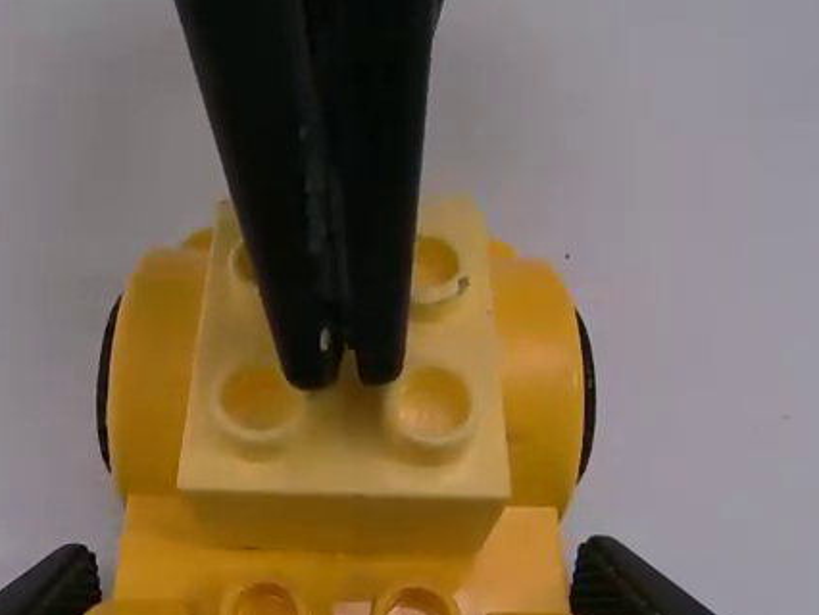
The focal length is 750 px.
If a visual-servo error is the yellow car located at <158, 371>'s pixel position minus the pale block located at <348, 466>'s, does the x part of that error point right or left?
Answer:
left
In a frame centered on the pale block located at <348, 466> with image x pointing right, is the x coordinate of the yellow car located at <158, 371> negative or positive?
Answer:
negative
